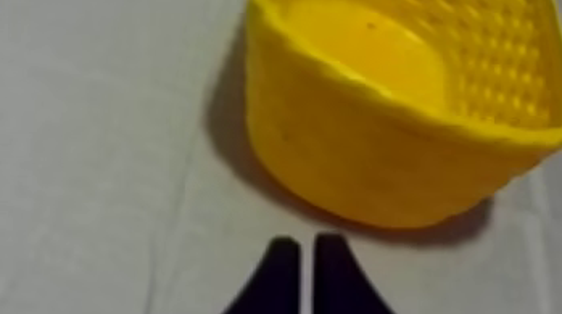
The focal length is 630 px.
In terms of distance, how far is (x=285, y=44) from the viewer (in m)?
0.249

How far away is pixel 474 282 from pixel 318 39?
0.189 m

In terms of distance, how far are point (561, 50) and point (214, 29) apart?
21.3 centimetres

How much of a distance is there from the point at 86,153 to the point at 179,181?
5.0cm

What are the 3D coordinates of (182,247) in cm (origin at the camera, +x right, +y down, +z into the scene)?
(-4.7, 4.3, 29.5)

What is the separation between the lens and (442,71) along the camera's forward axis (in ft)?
1.420

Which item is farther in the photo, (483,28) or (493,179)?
(483,28)

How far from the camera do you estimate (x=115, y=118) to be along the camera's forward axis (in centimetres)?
32.6

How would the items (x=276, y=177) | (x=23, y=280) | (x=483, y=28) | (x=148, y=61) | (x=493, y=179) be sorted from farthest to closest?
(x=483, y=28) → (x=148, y=61) → (x=276, y=177) → (x=493, y=179) → (x=23, y=280)

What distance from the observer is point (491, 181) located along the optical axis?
11.32 inches

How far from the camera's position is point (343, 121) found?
26.3cm

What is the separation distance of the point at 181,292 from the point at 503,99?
0.226 m

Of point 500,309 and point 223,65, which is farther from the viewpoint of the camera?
point 223,65

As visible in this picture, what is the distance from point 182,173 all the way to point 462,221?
0.549ft

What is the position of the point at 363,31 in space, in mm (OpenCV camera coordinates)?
(58, -89, 434)

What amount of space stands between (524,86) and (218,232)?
20.0 centimetres

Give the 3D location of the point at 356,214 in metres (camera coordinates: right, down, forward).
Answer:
(0.039, 0.030, 0.321)

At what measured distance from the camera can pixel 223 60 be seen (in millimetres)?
378

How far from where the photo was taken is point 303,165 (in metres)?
0.301

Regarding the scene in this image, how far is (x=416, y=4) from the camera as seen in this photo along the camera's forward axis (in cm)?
43.6

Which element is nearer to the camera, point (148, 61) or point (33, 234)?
point (33, 234)

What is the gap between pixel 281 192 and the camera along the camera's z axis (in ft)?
1.093

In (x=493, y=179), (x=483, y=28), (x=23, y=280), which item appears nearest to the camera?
(x=23, y=280)
